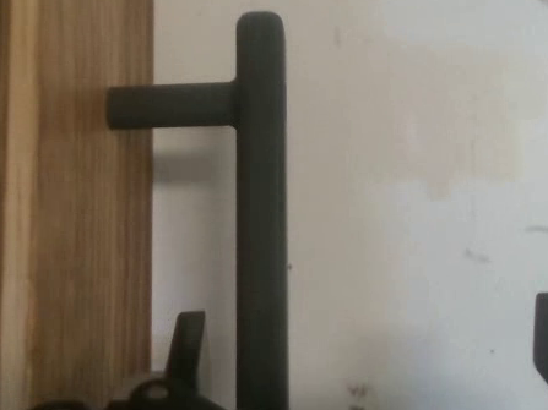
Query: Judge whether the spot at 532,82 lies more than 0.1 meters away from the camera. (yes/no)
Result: Yes.
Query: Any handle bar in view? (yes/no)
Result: Yes.
